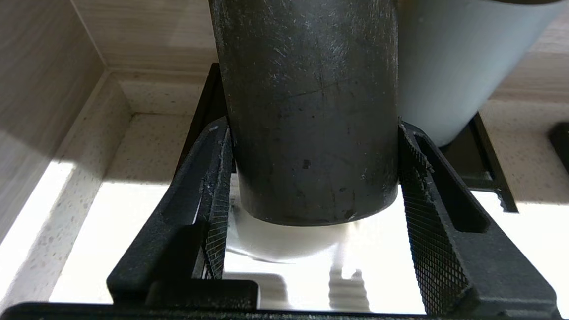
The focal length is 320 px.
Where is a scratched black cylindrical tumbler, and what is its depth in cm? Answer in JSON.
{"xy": [310, 87], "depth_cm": 8.7}
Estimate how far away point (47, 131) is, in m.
0.23
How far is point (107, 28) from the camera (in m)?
0.26
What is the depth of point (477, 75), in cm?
16.7
